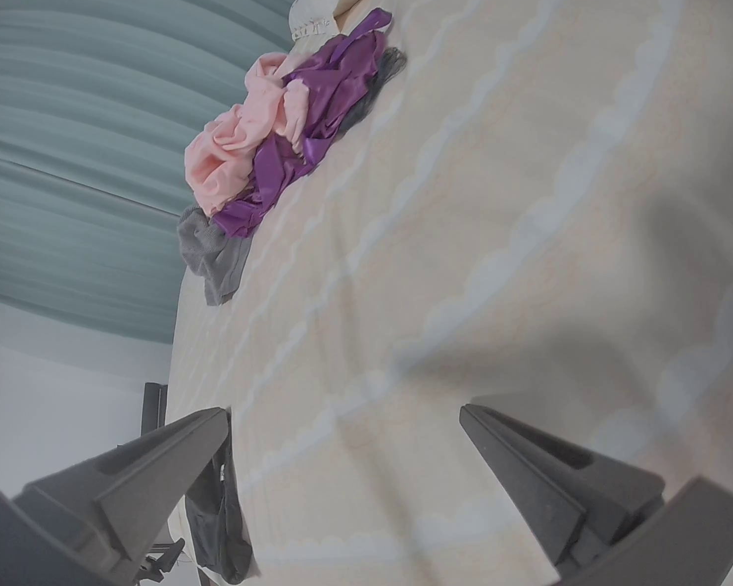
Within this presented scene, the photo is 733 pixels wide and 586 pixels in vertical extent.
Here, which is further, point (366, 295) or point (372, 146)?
point (372, 146)

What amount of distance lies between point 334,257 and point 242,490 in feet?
0.886

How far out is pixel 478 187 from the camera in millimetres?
113

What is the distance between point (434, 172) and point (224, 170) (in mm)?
254

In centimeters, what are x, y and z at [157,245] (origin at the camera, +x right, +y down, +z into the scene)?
(-147.8, -33.9, 145.3)

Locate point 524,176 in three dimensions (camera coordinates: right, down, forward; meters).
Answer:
(0.070, -0.049, 0.097)

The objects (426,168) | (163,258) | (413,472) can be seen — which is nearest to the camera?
(413,472)

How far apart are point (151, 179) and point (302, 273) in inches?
65.28

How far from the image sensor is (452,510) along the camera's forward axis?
8.6 centimetres

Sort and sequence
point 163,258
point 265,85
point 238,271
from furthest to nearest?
point 163,258 → point 238,271 → point 265,85

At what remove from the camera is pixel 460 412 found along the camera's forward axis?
96 millimetres

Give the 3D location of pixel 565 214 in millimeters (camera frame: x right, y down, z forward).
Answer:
(77, -29, 83)

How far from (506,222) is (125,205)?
197.0cm

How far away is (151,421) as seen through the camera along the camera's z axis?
1.737 meters

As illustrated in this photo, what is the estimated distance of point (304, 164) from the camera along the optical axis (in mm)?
262

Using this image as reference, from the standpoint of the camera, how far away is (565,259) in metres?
0.082

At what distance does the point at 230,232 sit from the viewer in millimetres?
330

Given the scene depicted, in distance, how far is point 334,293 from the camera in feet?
0.573

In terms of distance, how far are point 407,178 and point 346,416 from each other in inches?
5.75

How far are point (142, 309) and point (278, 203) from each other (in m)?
2.444

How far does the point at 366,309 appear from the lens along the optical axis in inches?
5.92

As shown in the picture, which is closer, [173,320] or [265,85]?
[265,85]

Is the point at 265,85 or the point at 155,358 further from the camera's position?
the point at 155,358
